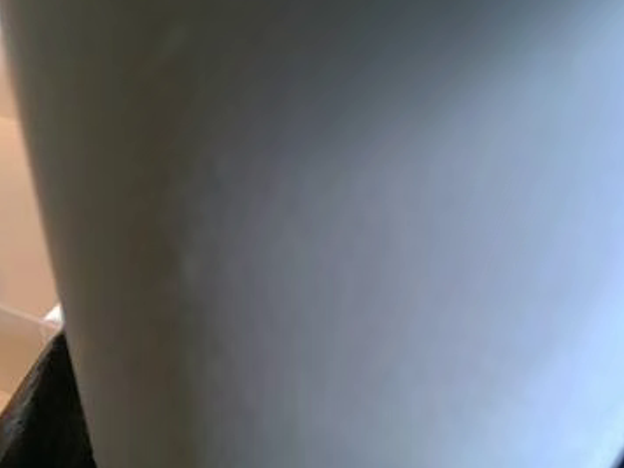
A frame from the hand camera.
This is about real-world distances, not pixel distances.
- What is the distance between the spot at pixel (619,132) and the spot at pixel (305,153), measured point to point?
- 2.0 cm.
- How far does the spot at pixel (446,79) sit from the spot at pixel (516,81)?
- 0.4 cm.
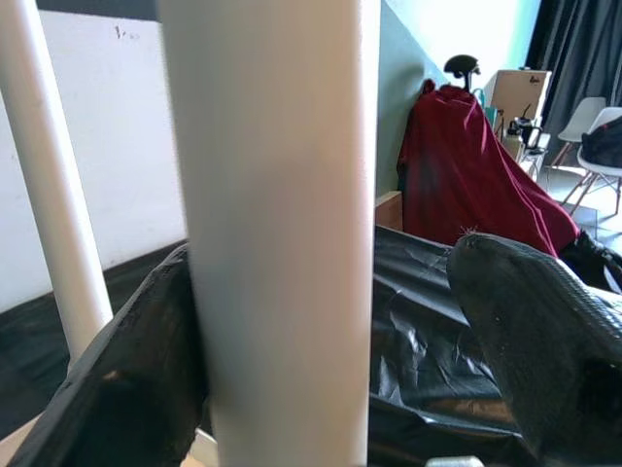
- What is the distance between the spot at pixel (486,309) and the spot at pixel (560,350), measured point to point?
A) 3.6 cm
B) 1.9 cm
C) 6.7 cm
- B)
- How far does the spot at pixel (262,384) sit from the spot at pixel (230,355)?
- 0.8 cm.
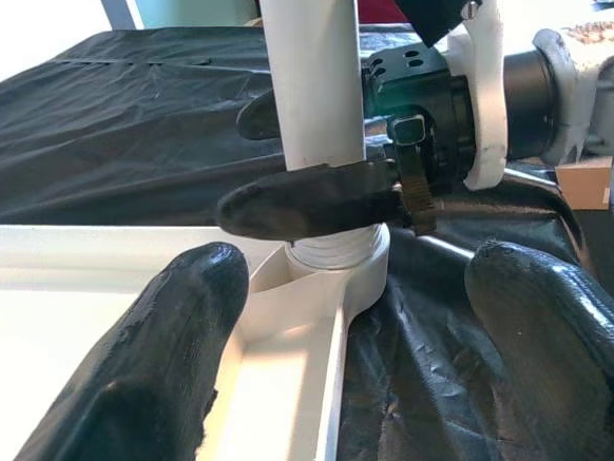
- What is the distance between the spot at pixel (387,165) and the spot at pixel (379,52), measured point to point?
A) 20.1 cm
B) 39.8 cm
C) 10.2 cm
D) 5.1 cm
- D)
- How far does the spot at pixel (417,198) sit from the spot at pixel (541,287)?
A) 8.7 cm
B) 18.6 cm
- A)
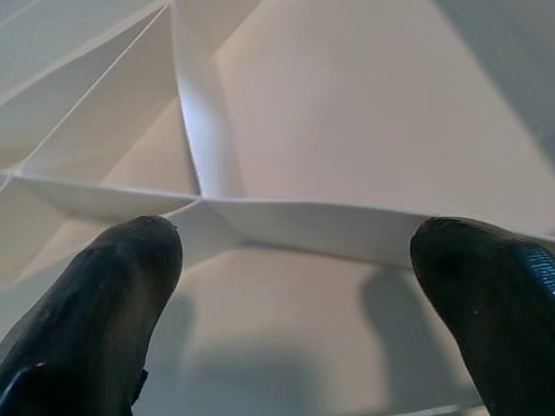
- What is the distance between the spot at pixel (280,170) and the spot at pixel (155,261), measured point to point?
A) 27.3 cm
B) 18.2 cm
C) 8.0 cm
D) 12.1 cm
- C)
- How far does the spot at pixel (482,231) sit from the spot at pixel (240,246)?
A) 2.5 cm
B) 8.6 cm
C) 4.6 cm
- B)
